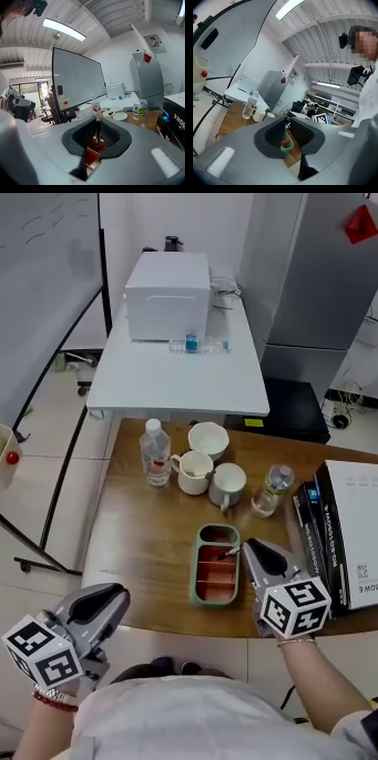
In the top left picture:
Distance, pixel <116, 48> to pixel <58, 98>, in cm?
209.9 cm.
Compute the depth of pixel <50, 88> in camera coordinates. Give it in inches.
175.3 in.
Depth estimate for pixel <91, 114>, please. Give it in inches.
76.3 in.
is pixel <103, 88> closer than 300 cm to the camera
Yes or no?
Yes.
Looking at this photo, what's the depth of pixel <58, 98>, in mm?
604 mm.
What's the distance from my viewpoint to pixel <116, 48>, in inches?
54.8 in.
